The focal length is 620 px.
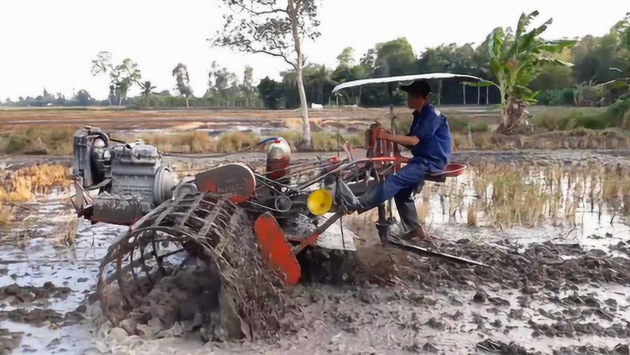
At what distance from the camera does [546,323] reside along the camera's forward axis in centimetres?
531

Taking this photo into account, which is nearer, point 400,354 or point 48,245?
point 400,354

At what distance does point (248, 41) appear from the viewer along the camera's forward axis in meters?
22.6

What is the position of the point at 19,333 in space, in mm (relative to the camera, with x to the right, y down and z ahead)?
(-2464, 1299, 5207)

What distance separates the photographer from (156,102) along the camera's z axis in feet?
221

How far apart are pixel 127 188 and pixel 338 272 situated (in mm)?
2250

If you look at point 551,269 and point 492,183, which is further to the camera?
point 492,183

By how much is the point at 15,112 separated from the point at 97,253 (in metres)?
50.1

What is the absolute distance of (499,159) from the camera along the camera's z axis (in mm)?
17906

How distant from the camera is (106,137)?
6301mm

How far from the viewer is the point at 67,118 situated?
40.3m

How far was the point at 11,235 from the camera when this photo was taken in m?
8.78

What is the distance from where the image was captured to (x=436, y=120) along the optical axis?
19.5 feet

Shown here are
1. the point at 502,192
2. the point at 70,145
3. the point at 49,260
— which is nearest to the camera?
the point at 49,260

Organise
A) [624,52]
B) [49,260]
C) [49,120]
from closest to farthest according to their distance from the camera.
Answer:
1. [49,260]
2. [624,52]
3. [49,120]

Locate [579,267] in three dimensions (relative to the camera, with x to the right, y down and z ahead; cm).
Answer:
(285, 97, 672)

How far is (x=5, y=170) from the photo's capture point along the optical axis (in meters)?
16.4

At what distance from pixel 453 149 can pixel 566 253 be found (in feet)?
44.7

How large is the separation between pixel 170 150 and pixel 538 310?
16.9 meters

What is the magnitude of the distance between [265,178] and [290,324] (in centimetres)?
149

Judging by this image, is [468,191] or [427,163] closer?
[427,163]

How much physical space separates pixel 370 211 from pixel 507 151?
41.5 feet

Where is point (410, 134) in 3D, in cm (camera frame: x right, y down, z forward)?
(94, -42, 612)
